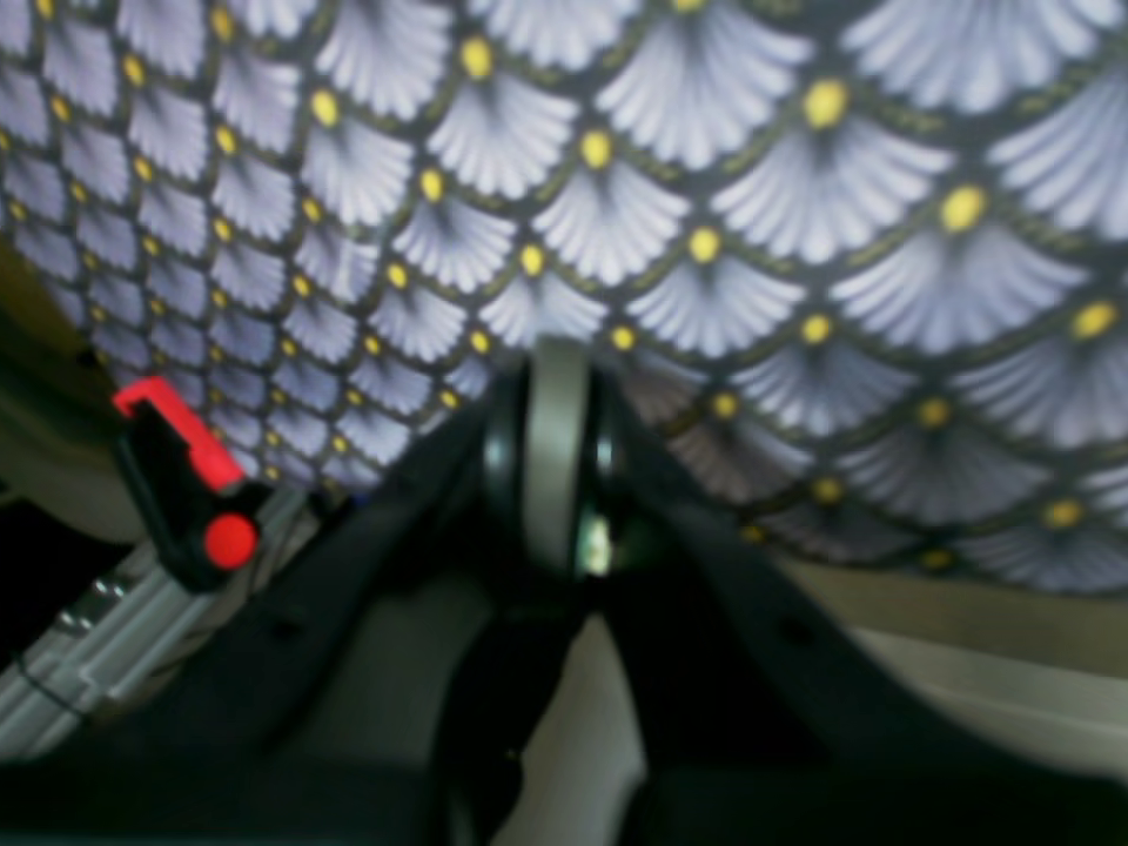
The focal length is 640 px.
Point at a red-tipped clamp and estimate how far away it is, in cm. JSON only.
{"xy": [182, 470], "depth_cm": 27.1}
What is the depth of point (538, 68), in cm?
11.2
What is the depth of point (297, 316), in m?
0.190
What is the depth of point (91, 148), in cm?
18.2
